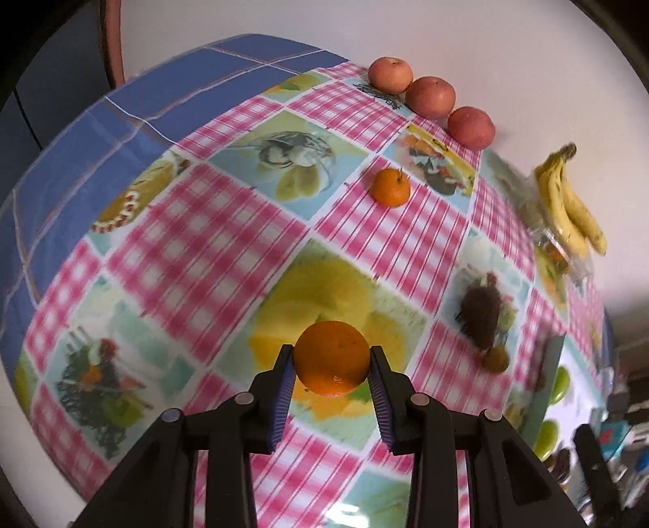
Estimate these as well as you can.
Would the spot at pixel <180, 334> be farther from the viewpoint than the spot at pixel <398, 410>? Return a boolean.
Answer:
True
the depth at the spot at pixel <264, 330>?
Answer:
The depth is 156mm.
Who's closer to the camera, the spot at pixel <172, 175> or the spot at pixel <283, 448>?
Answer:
Going with the spot at pixel <283, 448>.
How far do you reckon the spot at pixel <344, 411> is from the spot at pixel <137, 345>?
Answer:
approx 148mm
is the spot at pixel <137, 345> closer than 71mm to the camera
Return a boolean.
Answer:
False
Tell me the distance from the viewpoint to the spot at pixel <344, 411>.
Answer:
Roughly 151mm from the viewpoint.
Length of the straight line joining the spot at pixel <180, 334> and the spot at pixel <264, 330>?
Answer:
About 58mm, straight-line.
